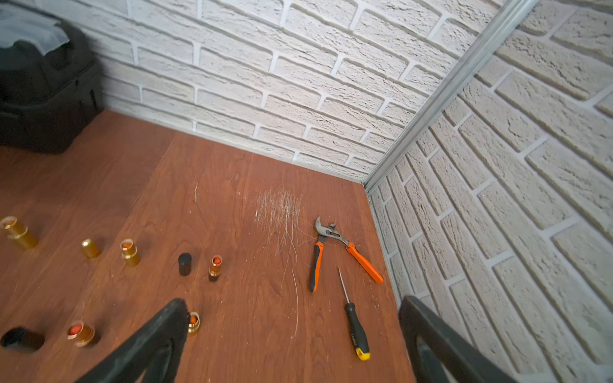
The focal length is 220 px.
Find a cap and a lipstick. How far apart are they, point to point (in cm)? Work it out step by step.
Cap: pixel (184, 263), depth: about 35.2 cm
Lipstick: pixel (215, 267), depth: about 36.1 cm
Gap across the image: about 4.9 cm
Depth gap = 36.1 - 35.2 = 0.9 cm
Total distance = sqrt(gap across the image^2 + depth gap^2) = sqrt(4.9^2 + 0.9^2) = 5.0 cm
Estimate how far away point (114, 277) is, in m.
0.345
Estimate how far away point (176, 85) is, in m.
0.547
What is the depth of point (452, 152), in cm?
44.9
